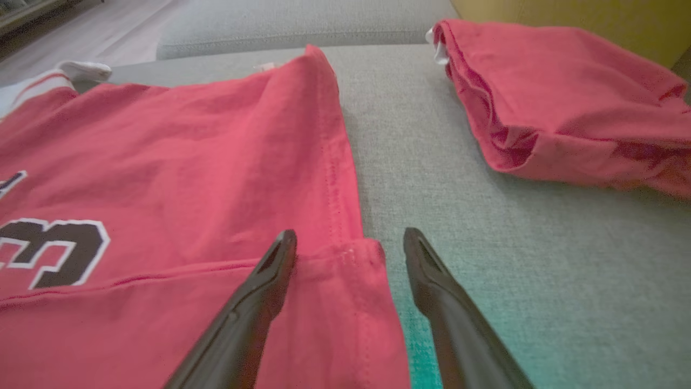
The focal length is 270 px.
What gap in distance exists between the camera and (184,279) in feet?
0.360

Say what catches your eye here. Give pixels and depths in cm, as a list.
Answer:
- bare grey sofa [513,243]: 12.4 cm

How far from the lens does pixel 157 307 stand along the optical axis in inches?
4.22

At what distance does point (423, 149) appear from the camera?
162 millimetres

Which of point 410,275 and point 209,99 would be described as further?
point 209,99

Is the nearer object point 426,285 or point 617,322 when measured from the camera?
point 426,285

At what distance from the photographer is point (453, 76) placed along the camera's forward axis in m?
0.167

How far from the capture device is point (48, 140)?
0.562 ft

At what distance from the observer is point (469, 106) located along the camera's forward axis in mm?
157

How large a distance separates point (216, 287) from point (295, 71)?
0.424ft

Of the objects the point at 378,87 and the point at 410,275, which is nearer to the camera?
the point at 410,275

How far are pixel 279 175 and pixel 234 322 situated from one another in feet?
0.275

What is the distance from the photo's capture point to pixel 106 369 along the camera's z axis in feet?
0.320

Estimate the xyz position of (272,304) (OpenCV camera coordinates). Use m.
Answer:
(-0.023, 0.027, 0.082)

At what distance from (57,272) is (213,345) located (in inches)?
4.81

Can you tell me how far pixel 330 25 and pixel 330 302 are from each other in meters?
0.449

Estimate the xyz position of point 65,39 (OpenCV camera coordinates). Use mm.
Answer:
(-1779, -1118, 1557)

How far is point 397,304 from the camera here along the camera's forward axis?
0.362 feet
